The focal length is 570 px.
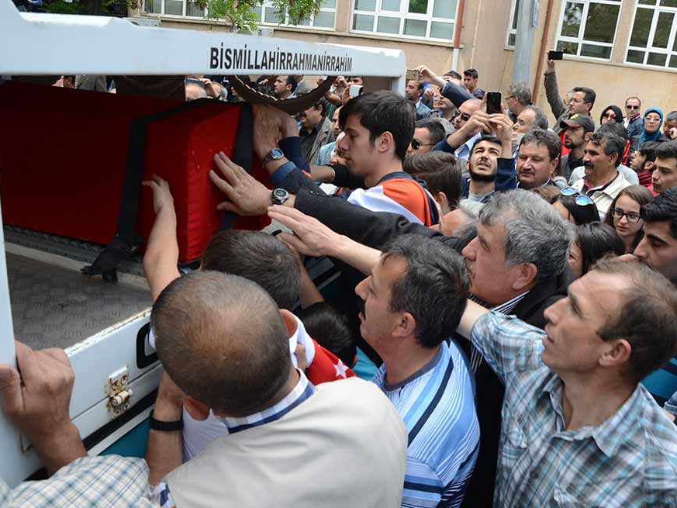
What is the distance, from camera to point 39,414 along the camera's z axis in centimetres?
109

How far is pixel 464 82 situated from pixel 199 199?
996 centimetres

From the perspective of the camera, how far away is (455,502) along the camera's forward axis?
1625mm

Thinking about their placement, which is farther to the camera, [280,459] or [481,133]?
[481,133]

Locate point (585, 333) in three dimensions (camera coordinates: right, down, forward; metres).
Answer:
(0.63, 0.20, 1.44)

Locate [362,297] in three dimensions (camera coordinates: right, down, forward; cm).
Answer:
(7, 13, 175)

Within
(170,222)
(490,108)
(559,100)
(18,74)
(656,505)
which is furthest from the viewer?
(559,100)

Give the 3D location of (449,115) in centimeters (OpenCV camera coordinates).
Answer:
(153, -190, 784)

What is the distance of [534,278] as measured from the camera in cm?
193

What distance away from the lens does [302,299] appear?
213cm

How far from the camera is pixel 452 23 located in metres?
16.0

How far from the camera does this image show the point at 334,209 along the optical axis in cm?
209

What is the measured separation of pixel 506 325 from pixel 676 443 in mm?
540

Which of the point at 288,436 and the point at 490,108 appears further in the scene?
the point at 490,108

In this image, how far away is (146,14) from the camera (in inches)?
683

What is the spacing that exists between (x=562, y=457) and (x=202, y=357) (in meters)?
1.02

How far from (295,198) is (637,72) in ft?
58.0

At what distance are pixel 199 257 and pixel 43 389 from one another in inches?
31.6

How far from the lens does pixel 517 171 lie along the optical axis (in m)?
4.37

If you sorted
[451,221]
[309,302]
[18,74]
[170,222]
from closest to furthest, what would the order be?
[18,74]
[170,222]
[309,302]
[451,221]

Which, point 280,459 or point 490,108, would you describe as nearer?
point 280,459

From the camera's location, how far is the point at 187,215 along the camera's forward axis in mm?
1717

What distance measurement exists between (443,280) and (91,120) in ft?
3.83
